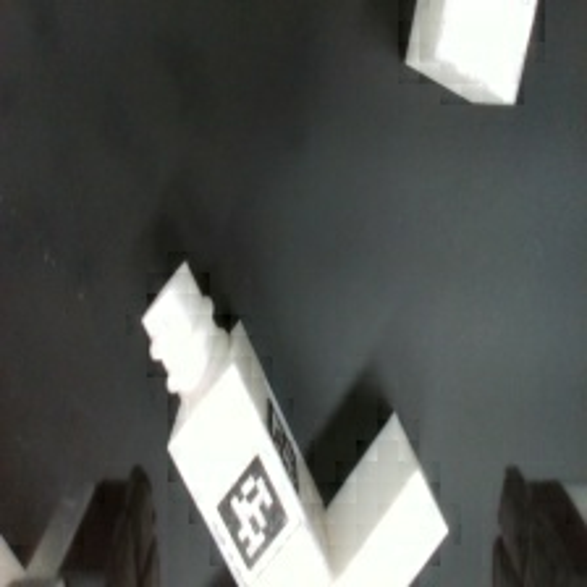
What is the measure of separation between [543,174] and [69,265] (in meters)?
0.20

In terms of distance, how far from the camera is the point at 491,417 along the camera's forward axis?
192mm

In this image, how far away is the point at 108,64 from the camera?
6.26 inches

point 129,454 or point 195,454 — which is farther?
point 129,454

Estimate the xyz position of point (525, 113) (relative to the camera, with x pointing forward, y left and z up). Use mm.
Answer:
(174, -95, 41)

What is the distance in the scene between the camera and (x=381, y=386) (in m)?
0.19

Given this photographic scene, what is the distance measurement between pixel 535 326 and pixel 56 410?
0.690 feet

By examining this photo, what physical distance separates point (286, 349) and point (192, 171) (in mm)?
58

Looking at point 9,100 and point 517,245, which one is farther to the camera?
point 517,245

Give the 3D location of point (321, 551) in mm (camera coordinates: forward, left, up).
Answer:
(163, -9, -58)

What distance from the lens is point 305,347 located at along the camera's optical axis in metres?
0.18

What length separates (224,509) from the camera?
0.16 m

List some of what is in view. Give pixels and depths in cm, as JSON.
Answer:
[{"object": "leg", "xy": [237, 420], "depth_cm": 15.1}]

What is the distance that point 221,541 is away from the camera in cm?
15.7

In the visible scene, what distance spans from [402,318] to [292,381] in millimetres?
51

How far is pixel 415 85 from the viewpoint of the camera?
0.17 m

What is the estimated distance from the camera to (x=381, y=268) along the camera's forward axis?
17.9 cm
